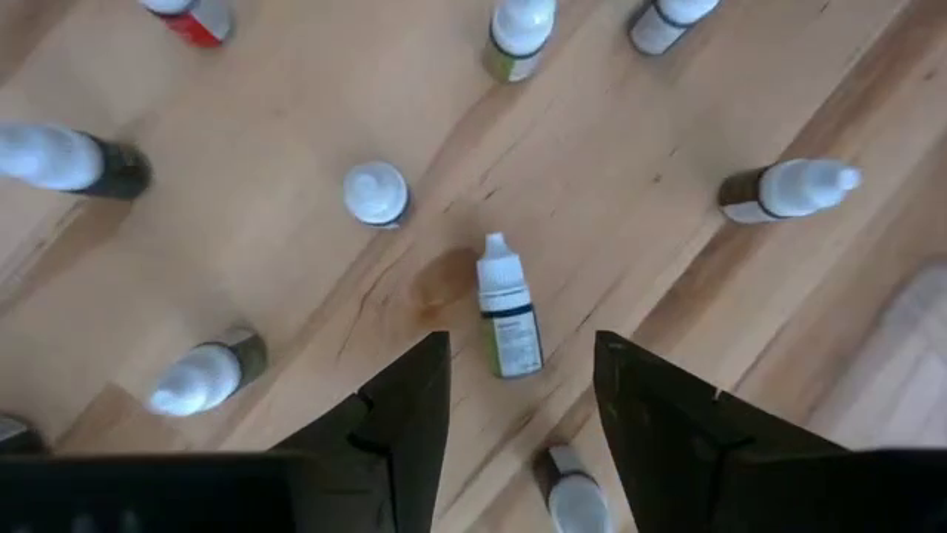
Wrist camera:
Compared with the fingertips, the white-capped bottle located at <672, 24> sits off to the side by 51 millimeters to the right.
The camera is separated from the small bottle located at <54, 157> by 126 millimeters.
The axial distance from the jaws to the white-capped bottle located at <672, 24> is 74 millimeters.
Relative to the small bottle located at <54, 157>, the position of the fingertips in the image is lower.
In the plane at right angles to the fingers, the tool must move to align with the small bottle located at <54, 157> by 124 millimeters to the left and 39 millimeters up.
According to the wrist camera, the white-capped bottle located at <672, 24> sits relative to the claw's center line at 75 millimeters up.
